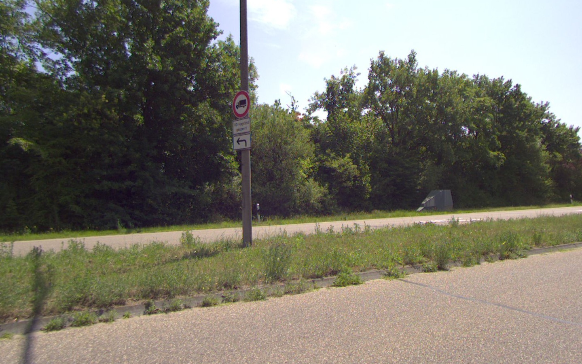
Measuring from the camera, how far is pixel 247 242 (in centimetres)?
841

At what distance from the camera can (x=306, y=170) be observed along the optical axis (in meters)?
28.5

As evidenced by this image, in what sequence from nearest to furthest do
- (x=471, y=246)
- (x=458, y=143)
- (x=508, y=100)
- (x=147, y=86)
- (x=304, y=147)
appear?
(x=471, y=246) < (x=147, y=86) < (x=304, y=147) < (x=458, y=143) < (x=508, y=100)

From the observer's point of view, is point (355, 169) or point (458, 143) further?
point (458, 143)

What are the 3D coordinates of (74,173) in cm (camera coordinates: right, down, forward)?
(-978, -35, 1775)

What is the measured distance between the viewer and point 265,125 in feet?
86.3

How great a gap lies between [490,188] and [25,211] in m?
41.4

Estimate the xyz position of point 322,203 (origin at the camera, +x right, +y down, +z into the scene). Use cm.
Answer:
(211, 137, 2664)

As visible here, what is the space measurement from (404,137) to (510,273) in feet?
101

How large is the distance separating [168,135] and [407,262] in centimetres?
1818

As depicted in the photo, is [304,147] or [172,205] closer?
[172,205]

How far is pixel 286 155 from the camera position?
80.3 ft

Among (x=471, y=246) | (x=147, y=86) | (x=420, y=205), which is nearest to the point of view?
(x=471, y=246)

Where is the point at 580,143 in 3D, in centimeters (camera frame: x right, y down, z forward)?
(4118, -524, 5776)

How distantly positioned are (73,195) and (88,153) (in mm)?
3271

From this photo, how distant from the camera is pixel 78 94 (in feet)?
55.2

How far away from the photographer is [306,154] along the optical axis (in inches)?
1156

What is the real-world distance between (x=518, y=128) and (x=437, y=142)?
13.5 m

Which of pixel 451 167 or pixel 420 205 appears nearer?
pixel 420 205

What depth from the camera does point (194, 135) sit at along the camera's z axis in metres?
23.1

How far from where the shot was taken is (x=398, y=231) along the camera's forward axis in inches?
437

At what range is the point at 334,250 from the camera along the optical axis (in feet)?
23.1

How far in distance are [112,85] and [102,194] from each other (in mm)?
5241
